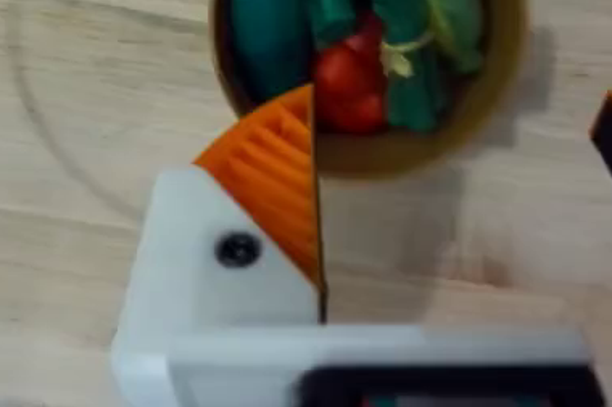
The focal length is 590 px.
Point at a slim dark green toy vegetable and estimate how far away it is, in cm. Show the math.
Position in the image: (266, 20)
Edges: (230, 25), (304, 10)
Size in pixels = sqrt((304 - 230)**2 + (25 - 10)**2) = 76 px
Real size ~ 3.7 cm
Depth = focal length * real size / size in pixels = 590 * 3.7 / 76 = 28.7 cm
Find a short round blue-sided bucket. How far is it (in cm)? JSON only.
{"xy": [364, 7], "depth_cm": 29.6}
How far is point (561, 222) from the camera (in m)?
0.373
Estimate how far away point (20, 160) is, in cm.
36.2
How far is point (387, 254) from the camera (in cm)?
37.1
